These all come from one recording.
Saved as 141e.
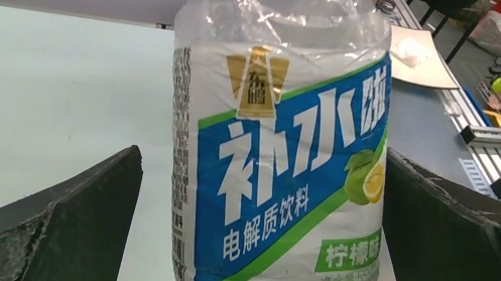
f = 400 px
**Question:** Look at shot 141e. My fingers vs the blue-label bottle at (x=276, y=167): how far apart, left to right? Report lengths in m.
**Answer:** right: 0.006

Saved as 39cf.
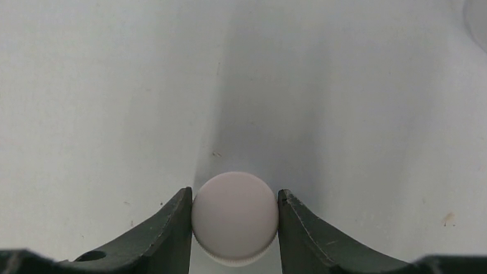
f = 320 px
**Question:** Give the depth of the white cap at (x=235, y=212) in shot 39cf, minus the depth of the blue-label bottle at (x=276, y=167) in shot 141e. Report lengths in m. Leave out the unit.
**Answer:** 0.024

